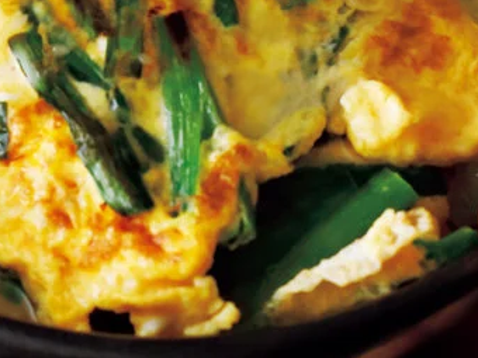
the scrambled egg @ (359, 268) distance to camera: 27.8cm
